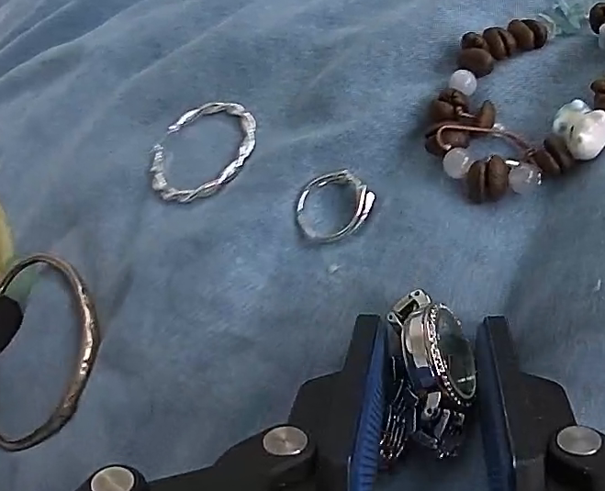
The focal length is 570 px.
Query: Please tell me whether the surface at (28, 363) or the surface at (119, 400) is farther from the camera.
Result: surface at (28, 363)
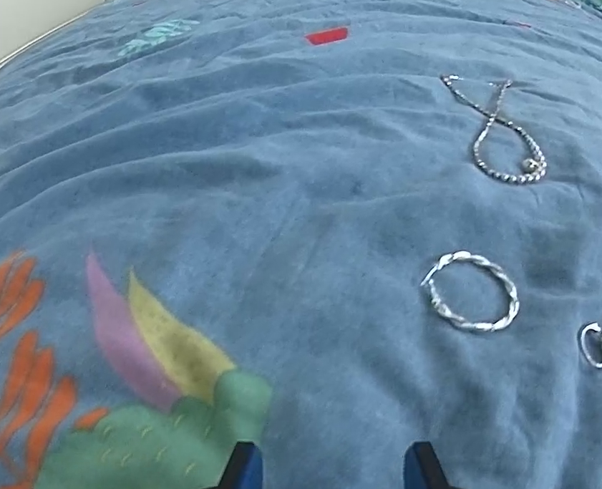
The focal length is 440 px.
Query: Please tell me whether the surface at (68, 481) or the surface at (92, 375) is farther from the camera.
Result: surface at (92, 375)
